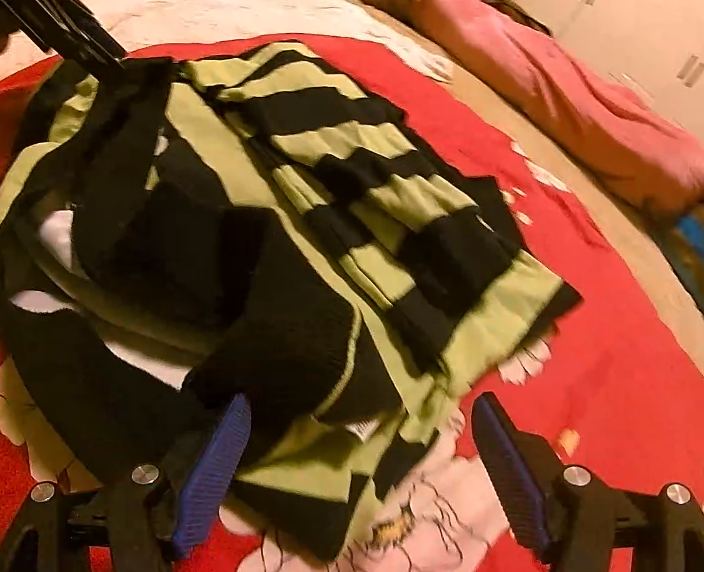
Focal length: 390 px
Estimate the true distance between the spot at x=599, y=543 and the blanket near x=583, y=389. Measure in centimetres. 27 cm
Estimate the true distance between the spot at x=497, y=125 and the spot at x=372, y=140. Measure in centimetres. 40 cm
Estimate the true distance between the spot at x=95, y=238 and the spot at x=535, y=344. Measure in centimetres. 30 cm
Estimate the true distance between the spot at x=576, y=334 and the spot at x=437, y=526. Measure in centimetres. 23 cm
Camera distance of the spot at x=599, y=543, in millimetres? 46 mm
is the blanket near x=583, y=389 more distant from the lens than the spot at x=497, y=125 no
